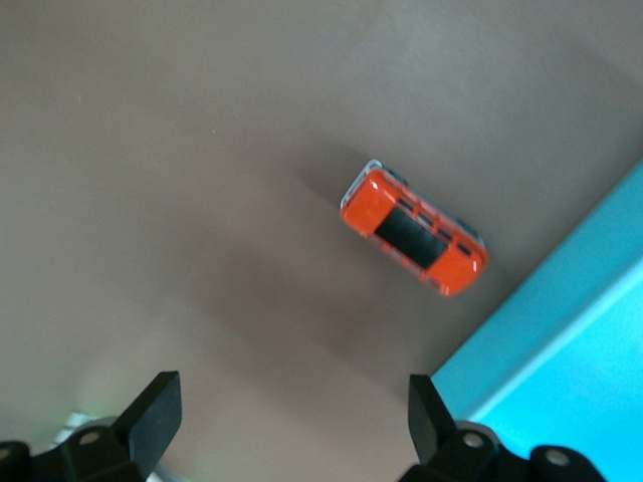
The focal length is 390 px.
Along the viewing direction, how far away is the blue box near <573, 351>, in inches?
14 inches.

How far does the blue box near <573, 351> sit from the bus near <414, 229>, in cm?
20 centimetres.

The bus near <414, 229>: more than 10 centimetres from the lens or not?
Yes.

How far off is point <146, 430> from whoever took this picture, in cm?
12 centimetres.

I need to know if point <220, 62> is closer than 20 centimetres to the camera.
No.

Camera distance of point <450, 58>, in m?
0.29 metres.

